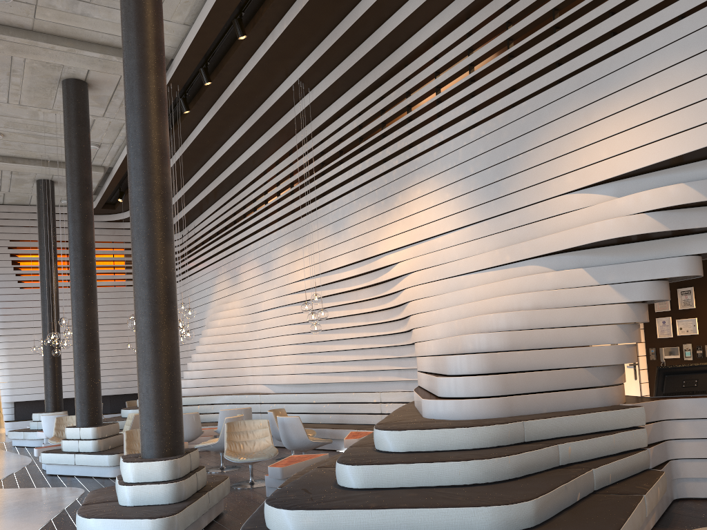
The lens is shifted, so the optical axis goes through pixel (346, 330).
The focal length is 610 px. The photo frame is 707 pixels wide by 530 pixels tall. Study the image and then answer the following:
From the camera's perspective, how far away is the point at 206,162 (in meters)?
12.7

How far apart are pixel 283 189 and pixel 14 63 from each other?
4.57 m

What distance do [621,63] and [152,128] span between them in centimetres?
409

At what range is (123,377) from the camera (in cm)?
1707

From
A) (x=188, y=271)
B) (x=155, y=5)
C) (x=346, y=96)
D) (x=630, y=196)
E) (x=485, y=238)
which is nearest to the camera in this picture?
(x=630, y=196)

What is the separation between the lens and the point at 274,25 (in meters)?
8.10

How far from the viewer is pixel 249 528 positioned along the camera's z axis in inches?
160

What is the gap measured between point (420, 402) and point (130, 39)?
4.16 meters

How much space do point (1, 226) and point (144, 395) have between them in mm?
13568

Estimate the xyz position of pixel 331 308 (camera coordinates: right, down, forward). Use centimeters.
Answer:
(-25, -36, 1001)

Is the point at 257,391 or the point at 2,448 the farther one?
the point at 2,448

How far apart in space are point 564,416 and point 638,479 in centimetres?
75

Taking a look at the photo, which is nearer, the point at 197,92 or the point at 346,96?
the point at 346,96

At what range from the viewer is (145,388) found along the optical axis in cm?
529

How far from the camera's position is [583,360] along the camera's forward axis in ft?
17.3

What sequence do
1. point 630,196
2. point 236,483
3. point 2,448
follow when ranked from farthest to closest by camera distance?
point 2,448
point 236,483
point 630,196

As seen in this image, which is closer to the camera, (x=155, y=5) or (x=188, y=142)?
(x=155, y=5)

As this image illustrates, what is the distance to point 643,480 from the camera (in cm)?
473

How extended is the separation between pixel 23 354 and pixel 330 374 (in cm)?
1037

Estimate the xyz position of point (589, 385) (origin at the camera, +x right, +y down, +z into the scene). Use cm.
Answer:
(211, 47, 528)

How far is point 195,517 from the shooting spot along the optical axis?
16.7ft

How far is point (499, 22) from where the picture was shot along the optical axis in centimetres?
642

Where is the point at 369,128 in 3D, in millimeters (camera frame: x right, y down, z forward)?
(321, -2870, 8639)
